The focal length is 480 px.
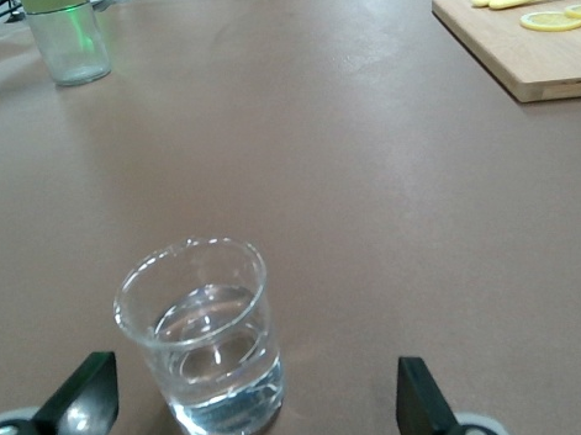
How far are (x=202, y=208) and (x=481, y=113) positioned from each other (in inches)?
8.60

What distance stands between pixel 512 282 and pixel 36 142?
396 mm

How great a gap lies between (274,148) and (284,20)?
40.8cm

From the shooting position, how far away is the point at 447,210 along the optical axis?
0.264 metres

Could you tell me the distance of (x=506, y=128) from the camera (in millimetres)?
331

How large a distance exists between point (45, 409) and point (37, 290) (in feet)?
0.502

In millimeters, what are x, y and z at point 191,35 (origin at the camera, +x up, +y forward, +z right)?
(264, 676, -142)

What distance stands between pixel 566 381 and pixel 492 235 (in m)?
0.085

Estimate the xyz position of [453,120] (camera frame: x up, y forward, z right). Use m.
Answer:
(0.073, 0.352, 0.122)

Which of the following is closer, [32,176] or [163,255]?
[163,255]

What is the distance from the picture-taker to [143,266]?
6.76 inches

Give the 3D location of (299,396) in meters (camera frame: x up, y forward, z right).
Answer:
(-0.067, 0.182, 0.003)

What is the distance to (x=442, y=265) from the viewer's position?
0.229 metres

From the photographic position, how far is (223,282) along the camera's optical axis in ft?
0.633

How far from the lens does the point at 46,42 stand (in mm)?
523

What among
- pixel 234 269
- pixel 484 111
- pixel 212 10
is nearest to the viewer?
pixel 234 269

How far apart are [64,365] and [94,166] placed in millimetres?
195

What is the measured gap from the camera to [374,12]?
2.134ft

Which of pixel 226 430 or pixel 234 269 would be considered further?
pixel 234 269

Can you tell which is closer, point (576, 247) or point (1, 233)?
point (576, 247)

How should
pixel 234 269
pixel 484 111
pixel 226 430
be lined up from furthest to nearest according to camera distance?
pixel 484 111 → pixel 234 269 → pixel 226 430

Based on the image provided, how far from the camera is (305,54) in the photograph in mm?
530

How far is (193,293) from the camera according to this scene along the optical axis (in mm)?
187
